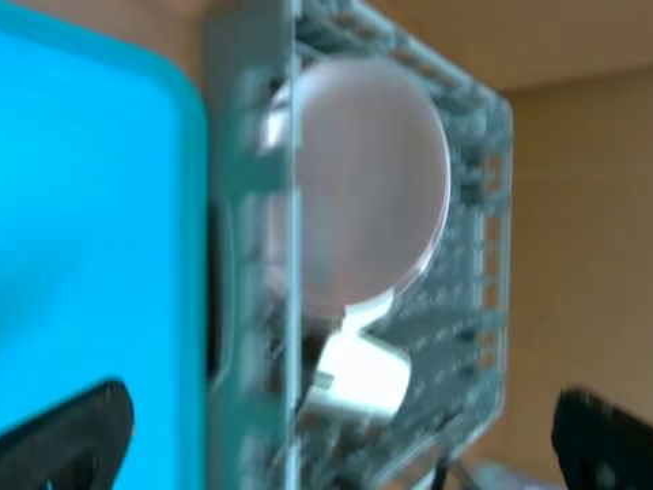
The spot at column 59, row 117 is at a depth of 11.5 in.
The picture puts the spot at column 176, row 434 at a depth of 14.4 in.
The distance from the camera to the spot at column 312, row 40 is 16.3 in.
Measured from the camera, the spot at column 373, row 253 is 12.0 in away.
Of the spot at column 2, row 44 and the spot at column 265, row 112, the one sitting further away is the spot at column 265, row 112.
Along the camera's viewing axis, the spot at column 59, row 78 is 11.5 in out.
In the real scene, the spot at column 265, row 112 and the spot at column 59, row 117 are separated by 5.4 in, point to point.
